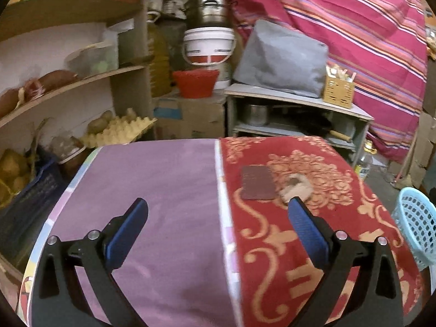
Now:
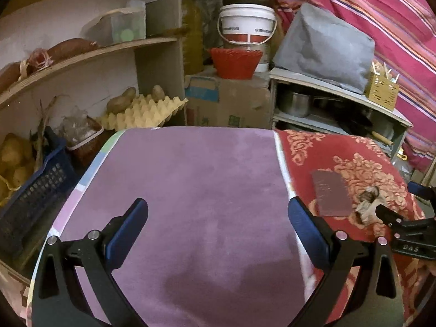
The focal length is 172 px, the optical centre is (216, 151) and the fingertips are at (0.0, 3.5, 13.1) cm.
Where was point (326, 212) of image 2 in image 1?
[249, 196]
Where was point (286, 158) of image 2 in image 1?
[223, 159]
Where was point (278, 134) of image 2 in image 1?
[219, 141]
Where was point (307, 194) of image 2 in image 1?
[235, 184]
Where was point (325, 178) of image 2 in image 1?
[252, 171]
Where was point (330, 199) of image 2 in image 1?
[253, 186]
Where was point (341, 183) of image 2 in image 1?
[267, 173]
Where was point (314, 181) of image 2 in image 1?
[242, 174]
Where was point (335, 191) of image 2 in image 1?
[260, 179]
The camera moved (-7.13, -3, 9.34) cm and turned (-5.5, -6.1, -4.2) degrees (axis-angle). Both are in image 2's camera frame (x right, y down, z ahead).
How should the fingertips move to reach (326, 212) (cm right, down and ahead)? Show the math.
Same point in image 1: (249, 196)
Lens distortion: too large to triangulate
Depth ≈ 19.1 cm
Right of the camera ≈ 15.2 cm
Down from the camera ≈ 8.4 cm
Offset = (right, down, depth) - fingertips = (15.2, 8.4, 19.1) - (0.0, 3.5, 13.1) = (15.2, 4.9, 6.0) cm
Would closing now pinch that exact spot? no
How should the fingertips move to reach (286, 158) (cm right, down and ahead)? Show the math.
Same point in image 1: (223, 159)
Lens distortion: too large to triangulate
Depth ≈ 29.1 cm
Right of the camera ≈ 12.6 cm
Down from the camera ≈ 1.3 cm
Offset = (right, down, depth) - fingertips = (12.6, 1.3, 29.1) - (0.0, 3.5, 13.1) = (12.6, -2.2, 16.0) cm
Would closing now pinch that exact spot? no
